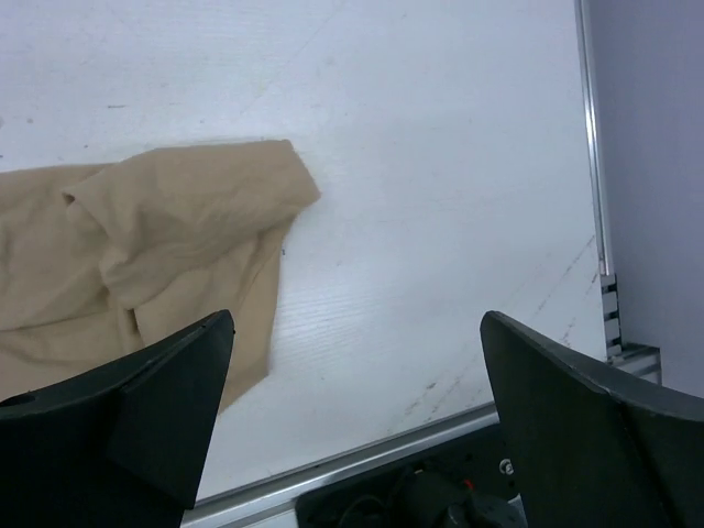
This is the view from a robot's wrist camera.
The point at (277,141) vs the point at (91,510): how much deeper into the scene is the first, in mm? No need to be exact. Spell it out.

Two hundred thirty-two millimetres.

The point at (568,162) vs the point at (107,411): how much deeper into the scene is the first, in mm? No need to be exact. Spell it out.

Three hundred twenty-eight millimetres.

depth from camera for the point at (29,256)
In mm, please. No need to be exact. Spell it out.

Two hundred sixty millimetres.

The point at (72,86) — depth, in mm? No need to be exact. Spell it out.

Two hundred sixty-four millimetres.

